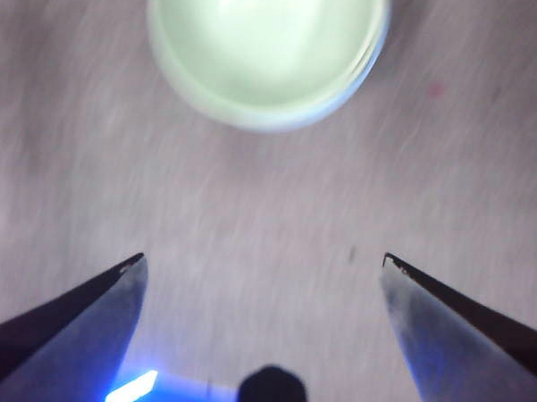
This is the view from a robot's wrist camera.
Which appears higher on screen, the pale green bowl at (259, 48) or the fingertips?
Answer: the pale green bowl at (259, 48)
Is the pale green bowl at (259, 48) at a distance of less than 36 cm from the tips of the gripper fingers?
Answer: yes
